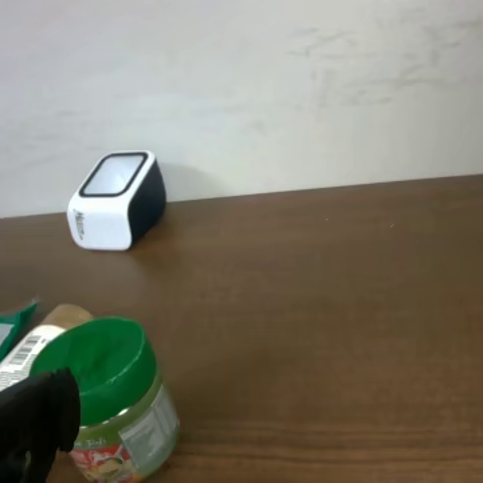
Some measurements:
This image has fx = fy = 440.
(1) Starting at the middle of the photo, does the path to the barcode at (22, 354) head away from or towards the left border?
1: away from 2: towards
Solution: 2
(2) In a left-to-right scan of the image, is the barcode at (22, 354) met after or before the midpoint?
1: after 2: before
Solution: 2
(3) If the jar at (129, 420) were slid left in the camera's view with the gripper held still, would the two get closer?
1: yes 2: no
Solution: 2
